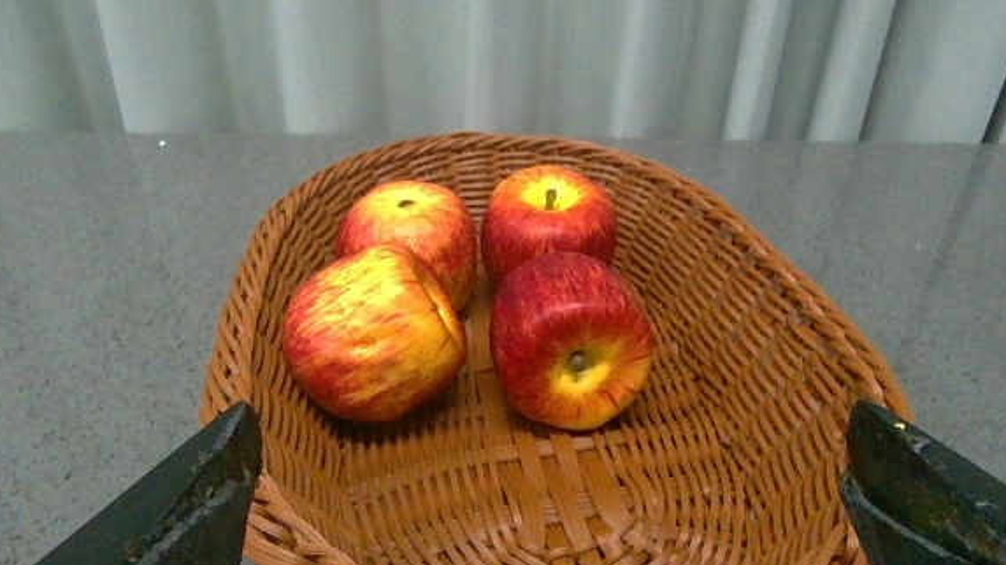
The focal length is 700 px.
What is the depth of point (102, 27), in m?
0.580
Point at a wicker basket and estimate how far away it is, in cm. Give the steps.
Pixel: (676, 537)
Opposite edges: (202, 403), (906, 403)
Size in pixels = 906 - 202 = 704 px
Actual size ≈ 23.2 cm
Depth = focal length * actual size / size in pixels = 700 * 23.2 / 704 = 23.1 cm
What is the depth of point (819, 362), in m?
0.263
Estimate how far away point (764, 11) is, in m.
0.591
